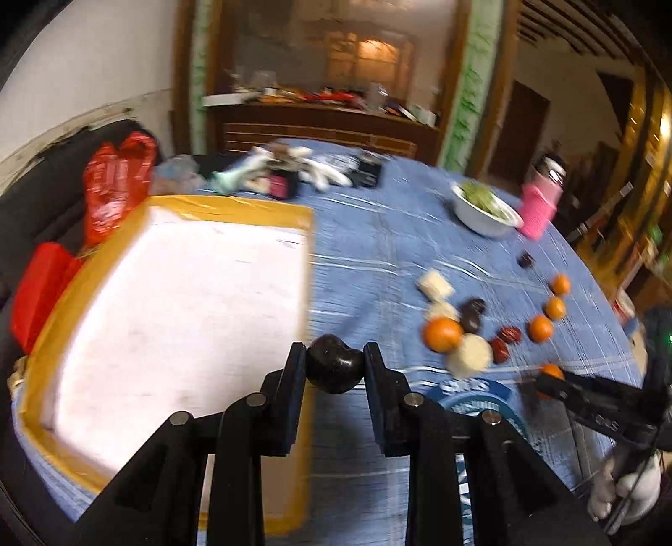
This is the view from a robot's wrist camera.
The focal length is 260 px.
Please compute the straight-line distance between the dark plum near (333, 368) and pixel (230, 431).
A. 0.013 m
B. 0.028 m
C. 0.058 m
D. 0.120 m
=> C. 0.058 m
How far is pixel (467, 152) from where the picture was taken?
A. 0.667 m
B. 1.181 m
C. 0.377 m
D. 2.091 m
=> B. 1.181 m
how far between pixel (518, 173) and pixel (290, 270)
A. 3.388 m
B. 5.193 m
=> B. 5.193 m
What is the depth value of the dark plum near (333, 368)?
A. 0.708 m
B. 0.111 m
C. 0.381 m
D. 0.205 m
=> B. 0.111 m
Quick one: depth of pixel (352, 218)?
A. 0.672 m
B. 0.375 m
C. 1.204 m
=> B. 0.375 m
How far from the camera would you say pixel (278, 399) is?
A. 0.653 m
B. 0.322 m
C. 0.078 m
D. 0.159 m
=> C. 0.078 m
